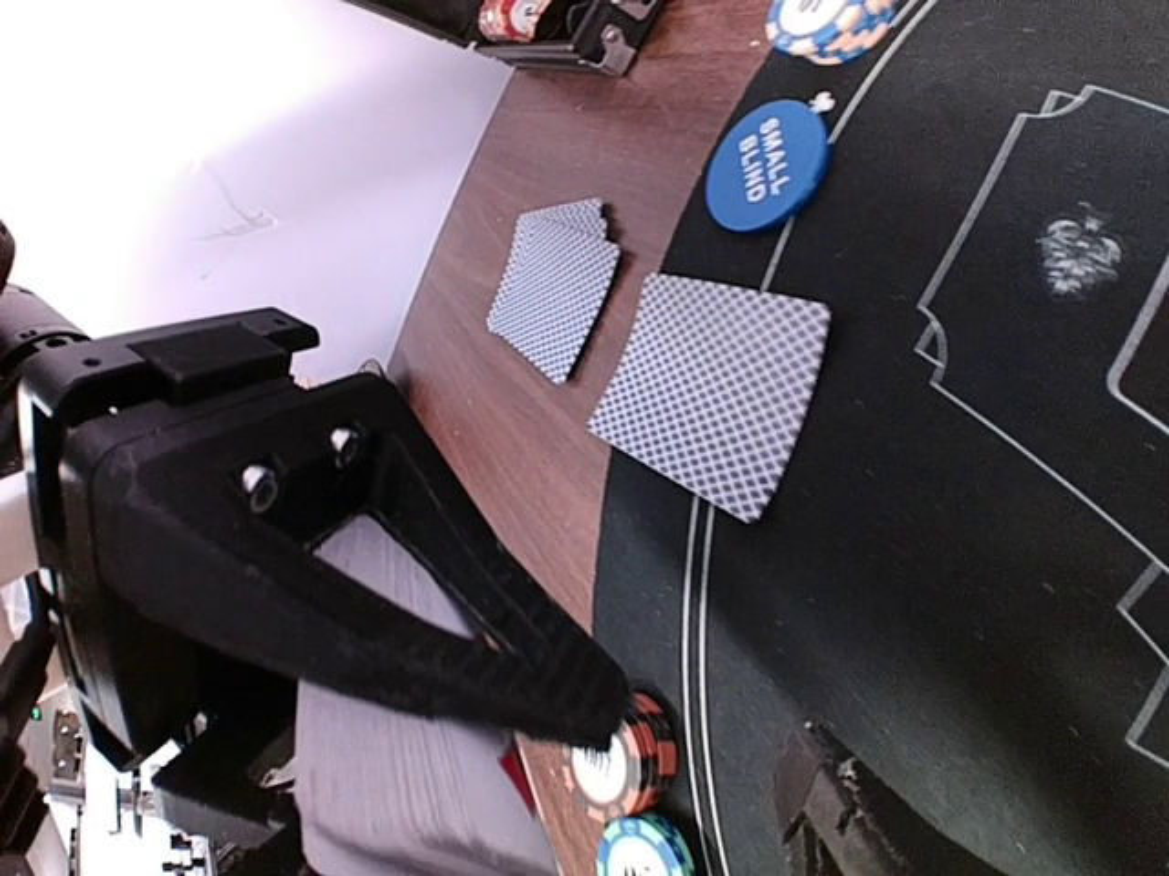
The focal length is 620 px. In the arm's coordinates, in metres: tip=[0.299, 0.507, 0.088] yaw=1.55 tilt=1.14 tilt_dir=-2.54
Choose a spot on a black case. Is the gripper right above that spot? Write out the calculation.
Black case: at (610, 28)
Where the gripper would land: (603, 764)
Offset right in the picture ≈ -0.032 m
Offset up in the picture ≈ 0.294 m
Picture right, in the arm's axes = (cos(yaw), sin(yaw)) = (cos(1.55), sin(1.55)) = (0.021, 1.000)
Picture up, in the arm's axes = (-sin(yaw), cos(yaw)) = (-1.000, 0.021)
Move = offset right × picture right + offset up × picture up = -0.032 × (0.021, 1.000) + 0.294 × (-1.000, 0.021) = (-0.295, -0.026) m
Goal = tip + move = (0.299, 0.507) + (-0.295, -0.026) = (0.004, 0.481) m
Length of the move = √((-0.295)² + (-0.026)²) = 0.296 m
Lined up (within 0.02 m)? 0.296 ≥ 0.02, so no
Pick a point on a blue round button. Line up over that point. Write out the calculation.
Blue round button: at (769, 165)
Where the gripper would land: (603, 764)
Offset right in the picture ≈ 0.017 m
Offset up in the picture ≈ 0.159 m
Picture right, in the arm's axes = (cos(yaw), sin(yaw)) = (cos(1.55), sin(1.55)) = (0.021, 1.000)
Picture up, in the arm's axes = (-sin(yaw), cos(yaw)) = (-1.000, 0.021)
Move = offset right × picture right + offset up × picture up = 0.017 × (0.021, 1.000) + 0.159 × (-1.000, 0.021) = (-0.159, 0.020) m
Goal = tip + move = (0.299, 0.507) + (-0.159, 0.020) = (0.140, 0.527) m
Length of the move = √((-0.159)² + 0.020²) = 0.160 m
Lined up before the move (within 0.02 m)? 0.160 ≥ 0.02, so no
